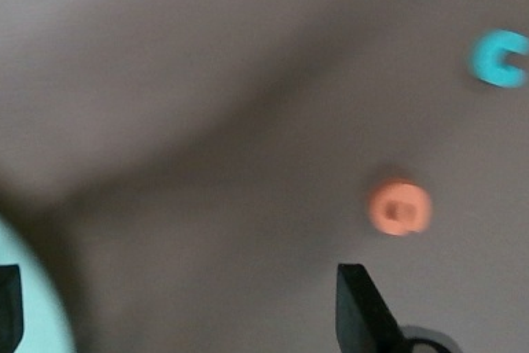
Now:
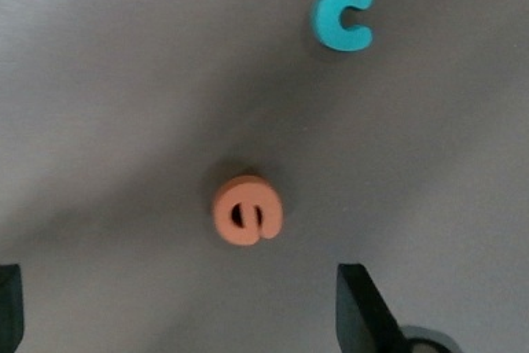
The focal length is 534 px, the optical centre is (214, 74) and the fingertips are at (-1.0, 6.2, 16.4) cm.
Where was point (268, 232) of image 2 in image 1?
[416, 227]
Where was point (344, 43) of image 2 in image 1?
[498, 79]
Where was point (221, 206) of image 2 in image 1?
[379, 200]
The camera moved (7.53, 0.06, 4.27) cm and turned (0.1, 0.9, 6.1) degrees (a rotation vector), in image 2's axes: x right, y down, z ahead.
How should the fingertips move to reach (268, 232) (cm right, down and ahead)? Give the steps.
Same point in image 1: (416, 227)
Lens distortion: small
With the camera's turn undone = (416, 227) rotated by (-0.1, -0.9, -6.1) degrees = (422, 205)
Shift in x = 422 - 268 = 154 px
Pixels from centre = 422 - 214 = 208 px
Depth = (focal length * move right - pixels from centre * move ahead) / shift = (534 * 7.53 - 208 * 4.27) / 154 = (4021.02 - 888.16) / 154 = 3132.86 / 154 = 20.3 cm
Right of the camera = (x - centre x) * depth / focal length = (268 - 214) * 20.3 / 534 = 2.1 cm
Down from the camera = (y - centre y) * depth / focal length = (232 - 74) * 20.3 / 534 = 6.0 cm
From the fingertips = (right, down, depth) - fingertips = (2.1, 6.0, 20.3) - (-1.0, 6.2, 16.4) = (3.1, -0.2, 3.9) cm
Between the fingers? no
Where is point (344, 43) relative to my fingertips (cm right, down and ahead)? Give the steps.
Same point in image 1: (498, 79)
Lens distortion: small
With the camera's turn undone = (498, 79) rotated by (-0.1, -0.9, -6.1) degrees = (486, 50)
Shift in x = 486 - 344 = 142 px
Pixels from centre = 486 - 214 = 272 px
Depth = (focal length * move right - pixels from centre * move ahead) / shift = (534 * 7.53 - 272 * 4.27) / 142 = (4021.02 - 1161.44) / 142 = 2859.58 / 142 = 20.1 cm
Right of the camera = (x - centre x) * depth / focal length = (344 - 214) * 20.1 / 534 = 4.9 cm
Down from the camera = (y - centre y) * depth / focal length = (43 - 74) * 20.1 / 534 = -1.2 cm
From the fingertips = (right, down, depth) - fingertips = (4.9, -1.2, 20.1) - (-1.0, 6.2, 16.4) = (5.9, -7.4, 3.7) cm
Between the fingers? no
